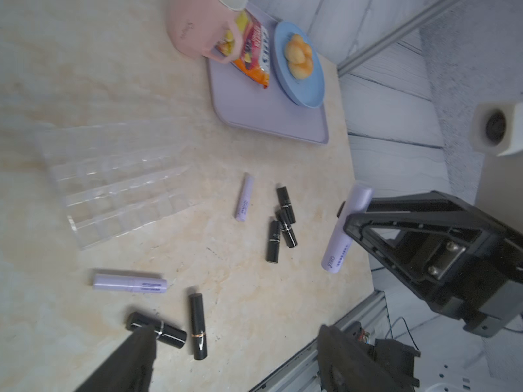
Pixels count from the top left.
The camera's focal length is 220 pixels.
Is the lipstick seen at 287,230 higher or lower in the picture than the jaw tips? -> higher
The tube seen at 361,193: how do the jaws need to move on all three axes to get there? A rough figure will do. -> 96 millimetres to the right; 24 millimetres up; 86 millimetres forward
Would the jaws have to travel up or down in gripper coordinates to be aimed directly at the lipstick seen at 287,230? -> down
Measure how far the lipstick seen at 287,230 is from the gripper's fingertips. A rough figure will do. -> about 362 millimetres
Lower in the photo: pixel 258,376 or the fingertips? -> pixel 258,376
